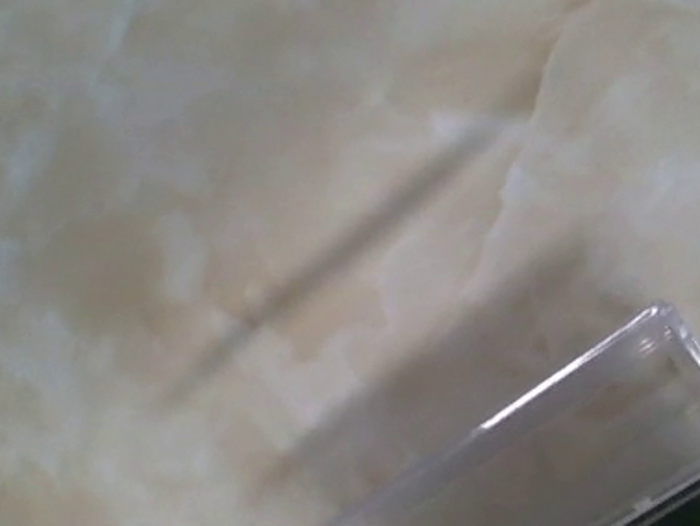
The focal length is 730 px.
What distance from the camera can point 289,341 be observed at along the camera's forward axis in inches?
8.17

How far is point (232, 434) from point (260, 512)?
0.025 metres

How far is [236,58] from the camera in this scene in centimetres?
20.6

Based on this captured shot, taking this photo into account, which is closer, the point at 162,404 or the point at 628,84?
the point at 628,84

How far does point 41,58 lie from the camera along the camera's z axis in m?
0.219

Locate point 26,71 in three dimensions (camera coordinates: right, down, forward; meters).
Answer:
(-0.092, -0.054, 0.221)

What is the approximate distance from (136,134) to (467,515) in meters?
0.143

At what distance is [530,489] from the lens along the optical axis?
193 mm

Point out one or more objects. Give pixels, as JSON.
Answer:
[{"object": "clear box", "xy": [562, 454]}]

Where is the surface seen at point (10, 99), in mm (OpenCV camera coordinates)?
(-98, -47, 223)

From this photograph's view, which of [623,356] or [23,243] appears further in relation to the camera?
[23,243]

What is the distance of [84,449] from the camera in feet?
0.742

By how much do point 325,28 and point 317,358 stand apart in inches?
3.49

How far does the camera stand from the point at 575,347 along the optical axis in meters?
0.189

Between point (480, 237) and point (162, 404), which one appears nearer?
point (480, 237)

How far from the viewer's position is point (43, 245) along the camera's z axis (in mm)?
224

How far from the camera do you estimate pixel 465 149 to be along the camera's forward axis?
19.3 centimetres
